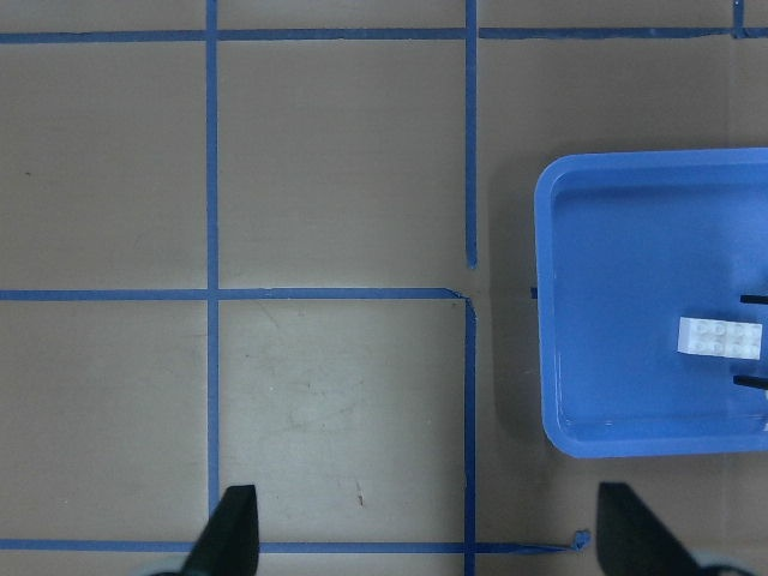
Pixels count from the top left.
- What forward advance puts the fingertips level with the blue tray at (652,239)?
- Approximately 0.360 m
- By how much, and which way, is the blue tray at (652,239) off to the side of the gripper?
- 0.232 m right
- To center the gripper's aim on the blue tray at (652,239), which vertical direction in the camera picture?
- Up
